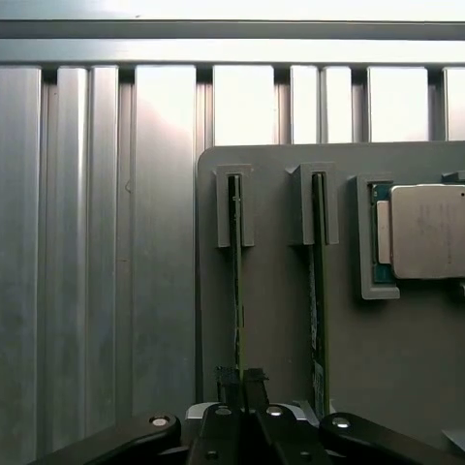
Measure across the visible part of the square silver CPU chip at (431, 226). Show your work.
Physical size ≈ 4.2 cm
Opposite edges: (431, 185), (433, 278)
Size in the image = √((433 − 431)² + (278 − 185)²) = 93 px
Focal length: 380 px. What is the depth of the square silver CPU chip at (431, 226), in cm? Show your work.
Depth = focal length × physical size ÷ size in the image = 380 × 4.2 ÷ 93 = 17.2 cm
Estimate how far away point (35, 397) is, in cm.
18.7
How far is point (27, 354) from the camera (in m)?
0.188
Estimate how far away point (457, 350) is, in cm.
18.4
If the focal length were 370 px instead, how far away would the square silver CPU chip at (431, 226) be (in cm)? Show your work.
Depth = focal length × physical size ÷ size in the image = 370 × 4.2 ÷ 93 = 16.7 cm
